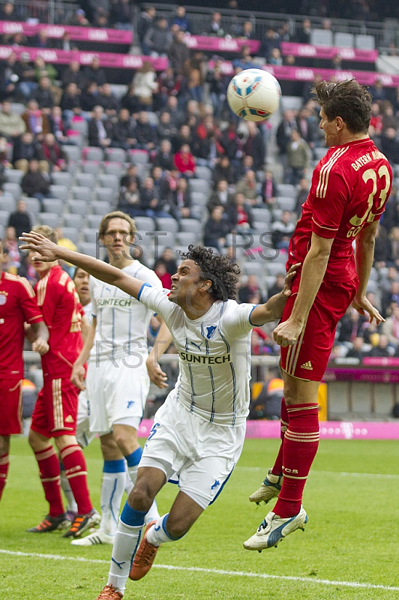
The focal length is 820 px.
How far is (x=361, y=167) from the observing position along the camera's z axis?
15.6ft

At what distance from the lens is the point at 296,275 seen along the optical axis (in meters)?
4.84

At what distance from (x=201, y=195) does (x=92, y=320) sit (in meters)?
14.6

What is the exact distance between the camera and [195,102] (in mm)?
22672

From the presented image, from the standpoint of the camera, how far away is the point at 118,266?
711 centimetres

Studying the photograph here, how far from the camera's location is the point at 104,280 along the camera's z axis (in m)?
5.09

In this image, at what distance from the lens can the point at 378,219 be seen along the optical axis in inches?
201

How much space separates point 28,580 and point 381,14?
29.0 m

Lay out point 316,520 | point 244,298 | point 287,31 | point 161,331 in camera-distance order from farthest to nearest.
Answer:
1. point 287,31
2. point 244,298
3. point 316,520
4. point 161,331

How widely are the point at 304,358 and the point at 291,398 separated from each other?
0.92ft

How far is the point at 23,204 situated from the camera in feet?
57.7

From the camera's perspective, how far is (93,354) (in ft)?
23.6

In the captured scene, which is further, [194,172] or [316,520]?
[194,172]

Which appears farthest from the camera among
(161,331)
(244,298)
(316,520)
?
(244,298)

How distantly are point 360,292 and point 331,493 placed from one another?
4.66m

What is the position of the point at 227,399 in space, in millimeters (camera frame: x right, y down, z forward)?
(179, 631, 5219)

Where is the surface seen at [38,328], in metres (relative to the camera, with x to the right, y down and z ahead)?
(-1.43, 0.26, 7.30)

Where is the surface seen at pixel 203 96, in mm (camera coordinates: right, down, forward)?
(120, -5937, 23953)

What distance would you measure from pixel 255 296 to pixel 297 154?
7.08m

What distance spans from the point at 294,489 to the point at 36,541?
296cm

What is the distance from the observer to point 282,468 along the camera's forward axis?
5.19 m

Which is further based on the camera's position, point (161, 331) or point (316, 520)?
point (316, 520)

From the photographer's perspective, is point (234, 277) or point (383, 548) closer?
point (234, 277)
